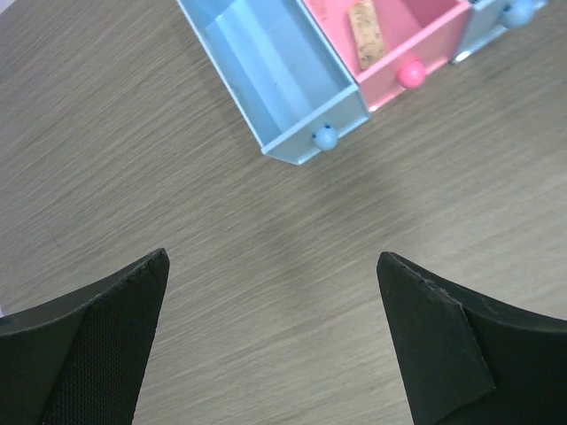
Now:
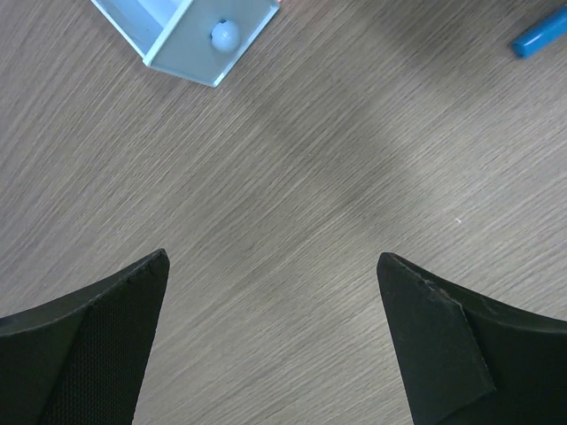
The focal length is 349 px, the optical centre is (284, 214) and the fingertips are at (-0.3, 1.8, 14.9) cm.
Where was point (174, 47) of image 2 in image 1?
[288, 142]
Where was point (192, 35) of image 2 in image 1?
[303, 134]
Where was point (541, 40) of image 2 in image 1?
out of view
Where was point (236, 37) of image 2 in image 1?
[335, 141]
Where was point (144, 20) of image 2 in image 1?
[257, 102]
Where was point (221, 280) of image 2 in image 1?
[262, 327]
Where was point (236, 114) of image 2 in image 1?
[311, 192]
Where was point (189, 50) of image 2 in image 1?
[295, 143]
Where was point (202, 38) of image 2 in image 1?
[307, 135]
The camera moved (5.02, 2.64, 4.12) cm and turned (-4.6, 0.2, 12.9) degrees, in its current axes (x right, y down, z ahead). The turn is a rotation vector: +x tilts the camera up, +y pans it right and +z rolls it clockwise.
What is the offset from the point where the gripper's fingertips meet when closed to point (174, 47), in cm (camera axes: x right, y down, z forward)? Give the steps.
Same point in image 1: (288, 142)
Lens distortion: small
Without the rotation = (288, 142) rotated by (4.6, -0.2, -12.9) degrees = (267, 114)
Disparity in x = 267 − 174 = 93 px
Pixels from centre = 267 − 284 = -17 px
Depth = (focal length × move right − pixels from centre × move ahead) ÷ disparity = (349 × 5.02 − (-17) × 4.12) ÷ 93 = (1751.98 − (-70.04)) ÷ 93 = 1822.02 ÷ 93 = 19.6 cm
Right of the camera = (x − centre x) × depth ÷ focal length = (174 − 284) × 19.6 ÷ 349 = -6.2 cm
Down from the camera = (y − centre y) × depth ÷ focal length = (47 − 214) × 19.6 ÷ 349 = -9.4 cm
Offset = (right, down, depth) − fingertips = (-6.2, -9.4, 19.6) − (-0.3, 1.8, 14.9) = (-5.9, -11.2, 4.7) cm
Between the fingers? no
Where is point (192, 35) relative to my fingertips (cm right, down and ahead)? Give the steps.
Same point in image 1: (303, 134)
Lens distortion: small
Without the rotation = (303, 134) rotated by (4.6, -0.2, -12.9) degrees = (280, 102)
Disparity in x = 280 − 192 = 88 px
Pixels from centre = 280 − 284 = -4 px
Depth = (focal length × move right − pixels from centre × move ahead) ÷ disparity = (349 × 5.02 − (-4) × 4.12) ÷ 88 = (1751.98 − (-16.48)) ÷ 88 = 1768.46 ÷ 88 = 20.1 cm
Right of the camera = (x − centre x) × depth ÷ focal length = (192 − 284) × 20.1 ÷ 349 = -5.3 cm
Down from the camera = (y − centre y) × depth ÷ focal length = (35 − 214) × 20.1 ÷ 349 = -10.3 cm
Offset = (right, down, depth) − fingertips = (-5.3, -10.3, 20.1) − (-0.3, 1.8, 14.9) = (-5.0, -12.1, 5.2) cm
Between the fingers? no
